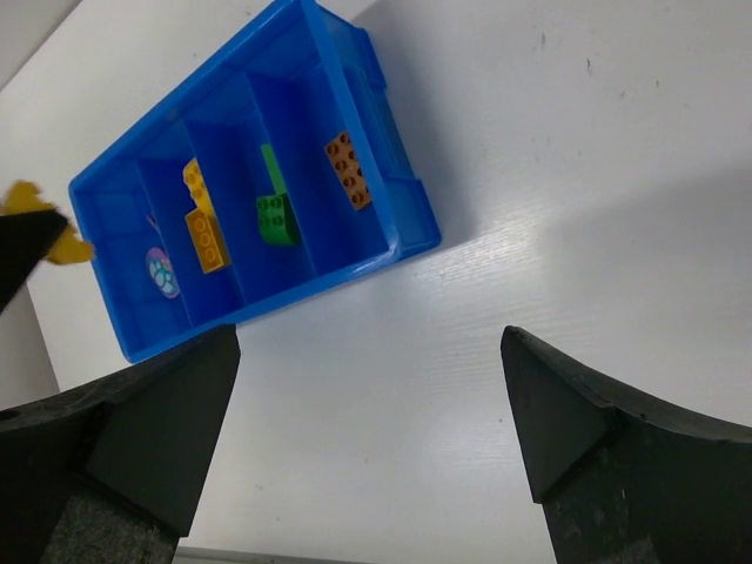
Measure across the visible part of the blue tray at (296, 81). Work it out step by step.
Actual span ~ 19.6 cm
Edges: (198, 68), (287, 305)
Apparent span = sqrt((287 - 198)**2 + (305 - 68)**2) = 253 px
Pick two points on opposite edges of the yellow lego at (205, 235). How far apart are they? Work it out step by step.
Actual span ~ 6.4 cm
Edges: (196, 208), (217, 269)
Apparent span = sqrt((217 - 196)**2 + (269 - 208)**2) = 65 px
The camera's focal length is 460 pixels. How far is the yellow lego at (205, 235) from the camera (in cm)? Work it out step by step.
Distance = focal length * actual span / apparent span = 460 * 6.4 / 65 = 45.3 cm
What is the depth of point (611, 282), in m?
0.32
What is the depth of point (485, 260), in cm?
35.5
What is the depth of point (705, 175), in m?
0.28
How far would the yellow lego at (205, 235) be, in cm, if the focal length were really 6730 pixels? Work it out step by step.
Distance = focal length * actual span / apparent span = 6730 * 6.4 / 65 = 662.6 cm
